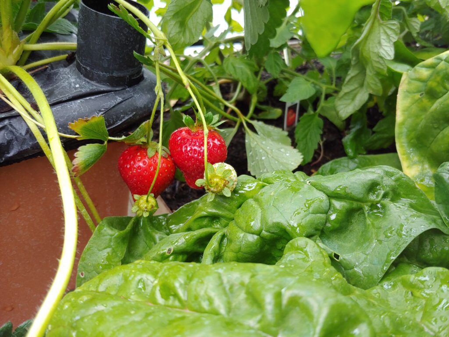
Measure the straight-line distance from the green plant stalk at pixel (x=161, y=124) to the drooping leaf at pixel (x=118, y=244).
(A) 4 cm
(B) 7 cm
B
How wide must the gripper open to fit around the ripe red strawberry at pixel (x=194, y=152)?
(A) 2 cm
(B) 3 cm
B
